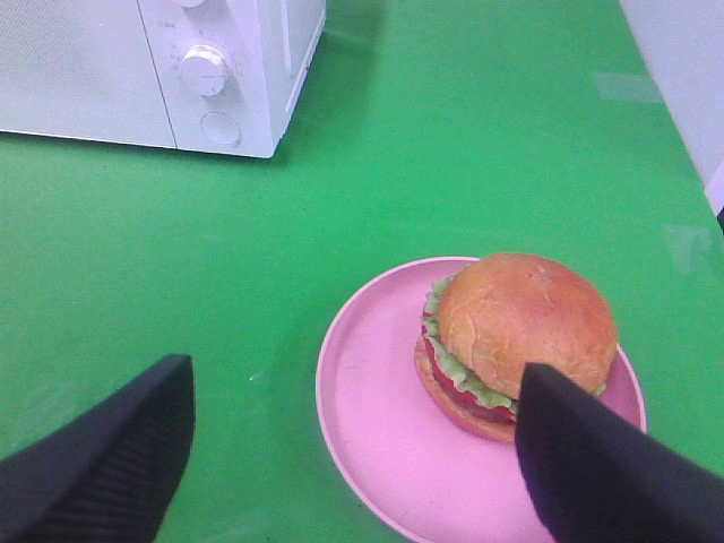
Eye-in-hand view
The depth of pixel (687, 172) exceeds that of pixel (286, 247) by 7.3 centimeters.
The range from the camera to pixel (674, 255) is 47.7 centimeters.
The additional distance from the camera to pixel (87, 131), beyond pixel (522, 496), is 18.0 centimeters.
